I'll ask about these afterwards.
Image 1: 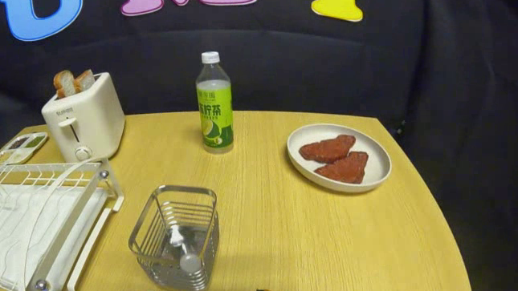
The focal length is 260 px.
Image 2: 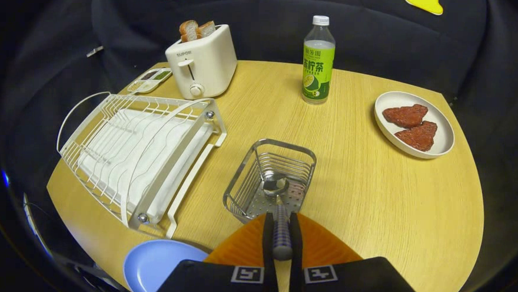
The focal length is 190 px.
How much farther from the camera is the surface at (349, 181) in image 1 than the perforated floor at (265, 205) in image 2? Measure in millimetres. 160 mm
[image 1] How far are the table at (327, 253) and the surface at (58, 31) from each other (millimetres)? about 874 mm
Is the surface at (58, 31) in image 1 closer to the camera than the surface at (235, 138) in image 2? no
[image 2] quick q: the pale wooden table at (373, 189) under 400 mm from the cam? yes
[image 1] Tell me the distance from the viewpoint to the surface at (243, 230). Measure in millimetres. about 326 mm
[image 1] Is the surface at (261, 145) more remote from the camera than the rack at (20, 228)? yes
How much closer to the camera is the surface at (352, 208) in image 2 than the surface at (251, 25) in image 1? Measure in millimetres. 399 mm
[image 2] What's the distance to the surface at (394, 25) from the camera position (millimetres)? about 369 mm
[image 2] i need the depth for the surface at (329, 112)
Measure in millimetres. about 366 mm
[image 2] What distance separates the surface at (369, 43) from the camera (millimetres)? about 458 mm
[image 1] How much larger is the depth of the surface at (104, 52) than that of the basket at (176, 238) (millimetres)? about 318 mm
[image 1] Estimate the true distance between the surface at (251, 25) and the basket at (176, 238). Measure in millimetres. about 609 mm
